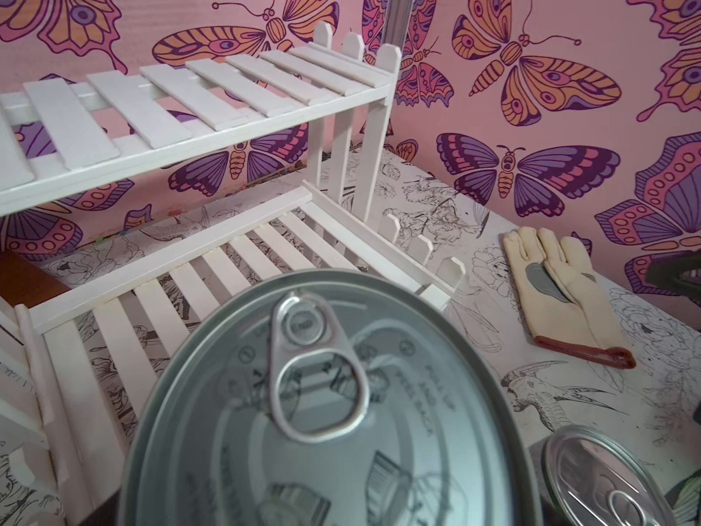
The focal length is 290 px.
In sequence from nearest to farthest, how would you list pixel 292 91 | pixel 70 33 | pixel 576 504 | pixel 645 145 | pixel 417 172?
pixel 292 91 < pixel 576 504 < pixel 70 33 < pixel 645 145 < pixel 417 172

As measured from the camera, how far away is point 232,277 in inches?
10.43

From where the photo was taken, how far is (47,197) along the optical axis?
0.11 metres

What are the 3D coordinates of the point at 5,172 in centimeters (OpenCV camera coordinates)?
(-12.9, -3.2, 9.9)

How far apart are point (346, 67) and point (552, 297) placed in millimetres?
440

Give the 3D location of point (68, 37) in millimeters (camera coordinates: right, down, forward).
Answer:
(-330, -248, 315)

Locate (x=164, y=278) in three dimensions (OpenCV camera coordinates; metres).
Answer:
(-0.183, 0.014, 0.275)

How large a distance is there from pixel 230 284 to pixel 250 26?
1.380 feet

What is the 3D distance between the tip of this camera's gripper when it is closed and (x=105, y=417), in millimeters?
179

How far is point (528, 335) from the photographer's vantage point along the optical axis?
43.3 centimetres

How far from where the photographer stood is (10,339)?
0.17 meters

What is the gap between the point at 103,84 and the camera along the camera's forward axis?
0.16 meters

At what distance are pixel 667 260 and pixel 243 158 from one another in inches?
29.52

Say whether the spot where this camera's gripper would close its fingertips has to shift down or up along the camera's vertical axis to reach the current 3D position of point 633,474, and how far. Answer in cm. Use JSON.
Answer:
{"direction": "down", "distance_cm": 8.7}

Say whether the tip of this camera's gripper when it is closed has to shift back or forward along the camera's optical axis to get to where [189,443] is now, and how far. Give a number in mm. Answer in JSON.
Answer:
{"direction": "back", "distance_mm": 42}

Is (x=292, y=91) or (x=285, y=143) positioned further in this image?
(x=285, y=143)

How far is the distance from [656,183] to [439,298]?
475 mm

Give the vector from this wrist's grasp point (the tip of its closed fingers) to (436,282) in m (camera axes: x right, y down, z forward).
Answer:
(0.083, -0.032, 0.177)

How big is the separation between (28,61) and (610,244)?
0.89 metres

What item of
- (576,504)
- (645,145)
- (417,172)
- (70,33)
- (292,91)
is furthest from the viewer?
(417,172)

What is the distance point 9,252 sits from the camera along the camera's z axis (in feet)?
1.23

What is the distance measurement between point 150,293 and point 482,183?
65.9cm

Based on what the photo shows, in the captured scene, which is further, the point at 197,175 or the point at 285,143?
the point at 285,143

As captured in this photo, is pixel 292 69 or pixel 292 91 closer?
pixel 292 91

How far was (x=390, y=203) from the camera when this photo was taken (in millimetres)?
597

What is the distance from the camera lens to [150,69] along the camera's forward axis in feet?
0.59

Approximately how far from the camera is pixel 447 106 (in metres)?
0.66
